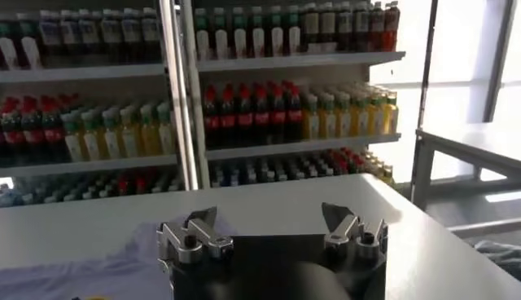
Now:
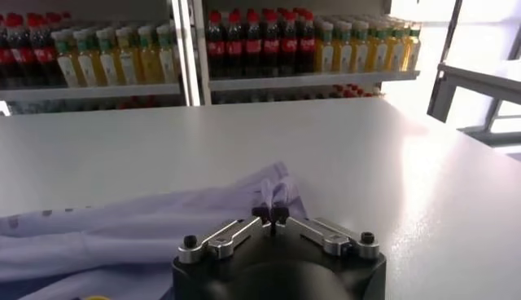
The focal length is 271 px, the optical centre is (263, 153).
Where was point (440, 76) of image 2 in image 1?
[419, 139]
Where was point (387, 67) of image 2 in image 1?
[371, 131]
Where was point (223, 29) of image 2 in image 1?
[217, 104]
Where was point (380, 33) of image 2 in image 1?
[360, 103]
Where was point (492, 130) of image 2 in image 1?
[481, 178]
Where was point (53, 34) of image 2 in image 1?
[63, 116]
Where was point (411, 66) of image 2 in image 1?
[392, 129]
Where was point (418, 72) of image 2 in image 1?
[399, 135]
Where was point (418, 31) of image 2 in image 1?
[394, 99]
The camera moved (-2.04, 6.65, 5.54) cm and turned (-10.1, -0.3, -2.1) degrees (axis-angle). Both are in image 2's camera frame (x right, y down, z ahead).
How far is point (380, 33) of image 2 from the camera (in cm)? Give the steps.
Same point in image 1: (360, 103)
Lens distortion: small
With the camera's turn undone = (360, 103) rotated by (10.1, 0.3, 2.1) degrees = (369, 55)
Disparity in y = 55 − 33 = 22 px
Pixels from centre = 55 − 153 = -98 px
Depth = (focal length × move down − pixels from centre × move ahead) ÷ disparity = (271 × 6.65 − (-98) × 5.54) ÷ 22 = (1802.15 − (-542.92)) ÷ 22 = 2345.07 ÷ 22 = 106.6 cm
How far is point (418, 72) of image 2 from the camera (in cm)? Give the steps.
Same point in image 1: (399, 135)
Lens distortion: small
With the camera's turn undone = (399, 135) rotated by (10.1, 0.3, 2.1) degrees = (406, 91)
Disparity in y = 91 − 72 = 19 px
Pixels from centre = 91 − 153 = -62 px
Depth = (focal length × move down − pixels from centre × move ahead) ÷ disparity = (271 × 6.65 − (-62) × 5.54) ÷ 19 = (1802.15 − (-343.48)) ÷ 19 = 2145.63 ÷ 19 = 112.9 cm
